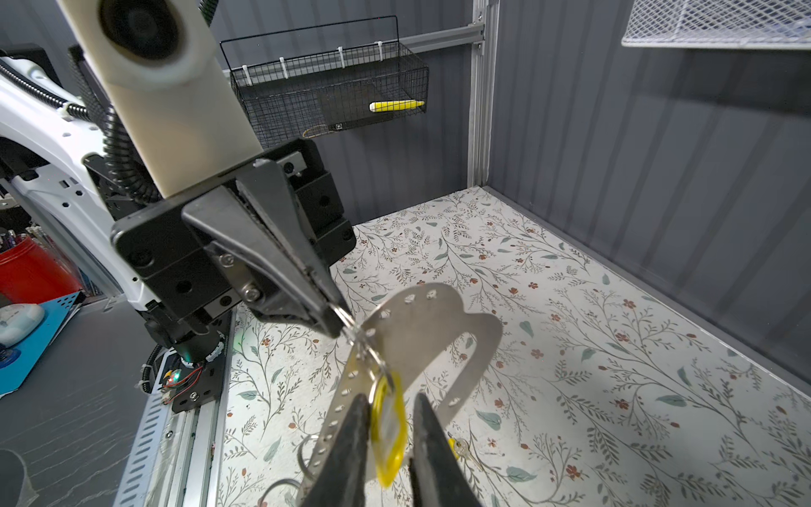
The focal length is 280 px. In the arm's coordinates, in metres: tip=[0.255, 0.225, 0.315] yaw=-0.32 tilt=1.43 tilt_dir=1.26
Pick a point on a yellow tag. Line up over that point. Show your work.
Yellow tag: pixel (388, 429)
Going straight down, the gripper lands at: (387, 409)
Error right in the image ≈ 0.000 m
Error up in the image ≈ -0.005 m
Image right, in the arm's axes = (cos(yaw), sin(yaw)) = (cos(-0.32), sin(-0.32)) = (0.949, -0.315)
Image up, in the arm's axes = (-sin(yaw), cos(yaw)) = (0.315, 0.949)
Move = error right · image right + error up · image up = 0.000 · (0.949, -0.315) + (-0.005) · (0.315, 0.949) = (-0.002, -0.005) m
Goal = tip + move = (0.255, 0.225) + (-0.002, -0.005) = (0.253, 0.220) m
Distance to move = √((-0.002)² + (-0.005)²) = 0.005 m
Already lined up (within 0.02 m)? 0.005 < 0.02, so yes
